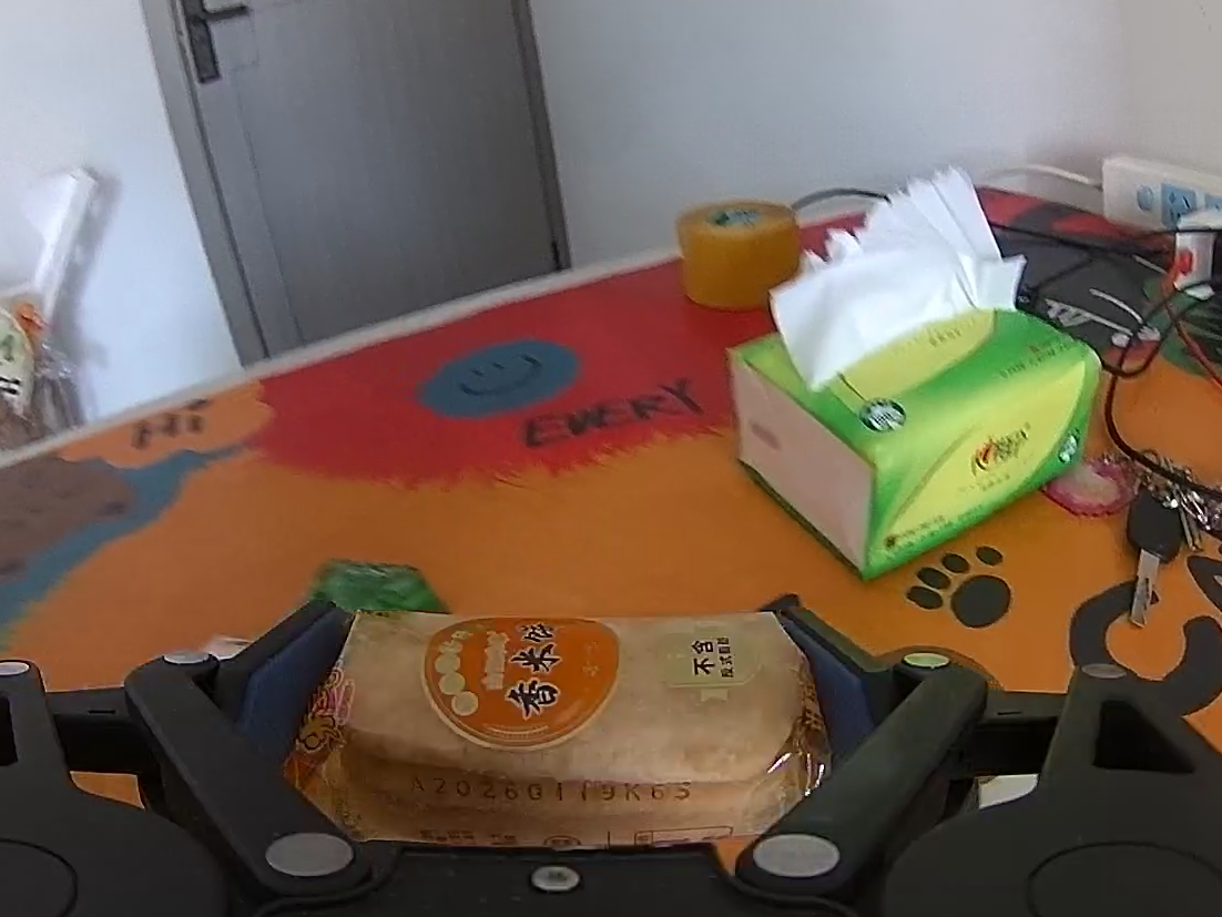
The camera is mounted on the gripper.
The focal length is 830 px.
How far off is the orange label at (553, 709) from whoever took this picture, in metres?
The depth is 0.105m.
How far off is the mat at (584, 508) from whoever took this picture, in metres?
The depth is 0.360m.
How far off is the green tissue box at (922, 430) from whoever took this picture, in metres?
The depth is 0.266m.
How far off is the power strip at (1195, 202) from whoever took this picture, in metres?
The depth is 0.460m.
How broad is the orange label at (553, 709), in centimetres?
About 2.6cm across.
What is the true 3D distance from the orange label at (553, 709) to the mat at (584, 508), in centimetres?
The distance is about 25.5cm.
